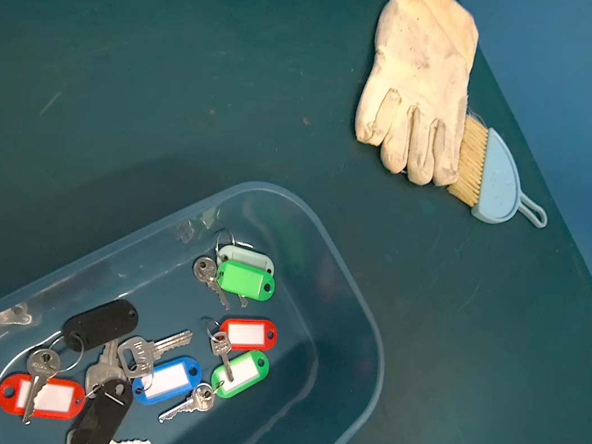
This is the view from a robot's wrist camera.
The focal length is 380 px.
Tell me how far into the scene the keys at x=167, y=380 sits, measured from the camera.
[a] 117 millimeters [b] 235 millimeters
b
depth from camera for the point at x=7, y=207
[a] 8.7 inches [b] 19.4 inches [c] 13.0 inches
a
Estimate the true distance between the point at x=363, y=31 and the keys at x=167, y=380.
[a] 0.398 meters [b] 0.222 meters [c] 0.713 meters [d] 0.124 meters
a
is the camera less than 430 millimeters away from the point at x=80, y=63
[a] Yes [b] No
a
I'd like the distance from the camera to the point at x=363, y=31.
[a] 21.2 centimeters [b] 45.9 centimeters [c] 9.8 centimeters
b
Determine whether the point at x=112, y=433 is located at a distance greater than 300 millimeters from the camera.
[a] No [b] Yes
a
